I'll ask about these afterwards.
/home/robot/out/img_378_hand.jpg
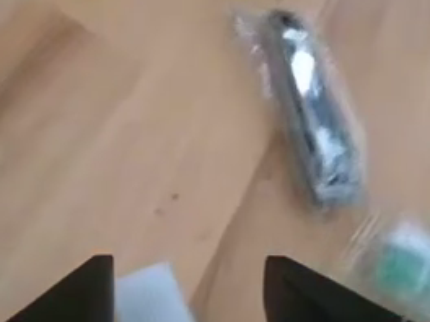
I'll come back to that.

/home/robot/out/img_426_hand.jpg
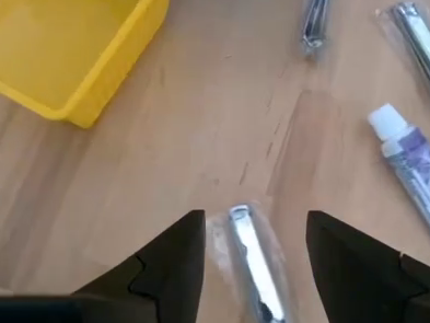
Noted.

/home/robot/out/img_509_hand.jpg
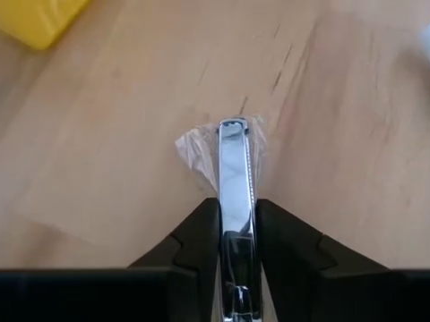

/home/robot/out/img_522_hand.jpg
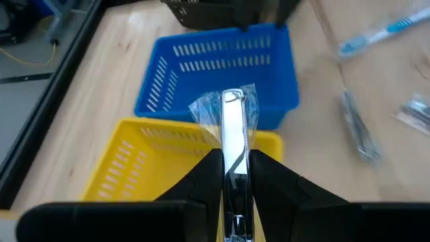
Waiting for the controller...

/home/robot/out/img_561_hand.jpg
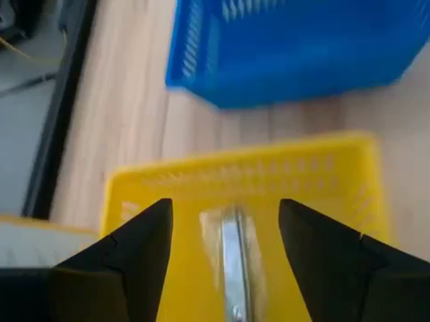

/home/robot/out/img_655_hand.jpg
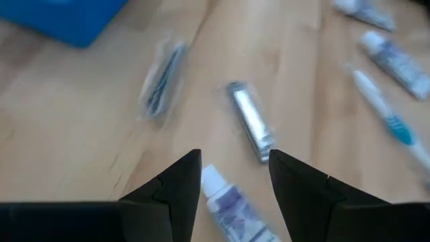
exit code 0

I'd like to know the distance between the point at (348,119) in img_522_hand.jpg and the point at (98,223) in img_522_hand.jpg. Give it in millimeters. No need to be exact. 244 millimetres
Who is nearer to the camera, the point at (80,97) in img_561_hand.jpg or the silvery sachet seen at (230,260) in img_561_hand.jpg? The silvery sachet seen at (230,260) in img_561_hand.jpg
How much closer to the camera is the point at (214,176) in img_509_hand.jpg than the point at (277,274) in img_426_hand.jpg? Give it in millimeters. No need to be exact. 80 millimetres
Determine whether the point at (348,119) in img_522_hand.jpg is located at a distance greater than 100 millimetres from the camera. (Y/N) Y
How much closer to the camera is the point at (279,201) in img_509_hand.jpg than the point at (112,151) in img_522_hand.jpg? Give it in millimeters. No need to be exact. 80 millimetres
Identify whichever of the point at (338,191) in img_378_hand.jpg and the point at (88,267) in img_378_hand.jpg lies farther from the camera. The point at (338,191) in img_378_hand.jpg
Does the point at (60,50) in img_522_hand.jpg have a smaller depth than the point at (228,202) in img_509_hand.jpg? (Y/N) N
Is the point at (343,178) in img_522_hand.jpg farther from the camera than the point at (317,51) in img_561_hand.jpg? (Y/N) Y
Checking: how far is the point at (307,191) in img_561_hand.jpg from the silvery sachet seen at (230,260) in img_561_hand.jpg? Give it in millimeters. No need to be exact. 63 millimetres
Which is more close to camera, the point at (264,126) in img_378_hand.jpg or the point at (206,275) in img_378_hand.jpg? The point at (206,275) in img_378_hand.jpg
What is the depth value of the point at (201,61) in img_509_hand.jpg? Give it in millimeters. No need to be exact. 134 millimetres
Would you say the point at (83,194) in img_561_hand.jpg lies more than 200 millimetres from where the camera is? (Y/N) Y
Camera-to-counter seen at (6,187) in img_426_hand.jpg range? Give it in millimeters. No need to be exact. 202 millimetres
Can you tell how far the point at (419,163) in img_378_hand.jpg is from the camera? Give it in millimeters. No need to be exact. 201 millimetres
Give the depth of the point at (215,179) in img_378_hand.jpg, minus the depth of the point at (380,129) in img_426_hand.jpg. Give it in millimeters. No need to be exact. -42 millimetres
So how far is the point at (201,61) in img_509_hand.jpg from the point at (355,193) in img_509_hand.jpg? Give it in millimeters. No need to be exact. 88 millimetres
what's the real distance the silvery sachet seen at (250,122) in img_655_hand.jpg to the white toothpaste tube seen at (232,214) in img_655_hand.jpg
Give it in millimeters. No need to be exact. 76 millimetres
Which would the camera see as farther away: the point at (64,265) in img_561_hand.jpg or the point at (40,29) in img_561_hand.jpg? The point at (40,29) in img_561_hand.jpg
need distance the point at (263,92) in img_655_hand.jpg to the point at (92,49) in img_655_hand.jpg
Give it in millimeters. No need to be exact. 160 millimetres
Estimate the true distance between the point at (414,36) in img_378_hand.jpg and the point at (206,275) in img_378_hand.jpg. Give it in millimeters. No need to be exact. 150 millimetres
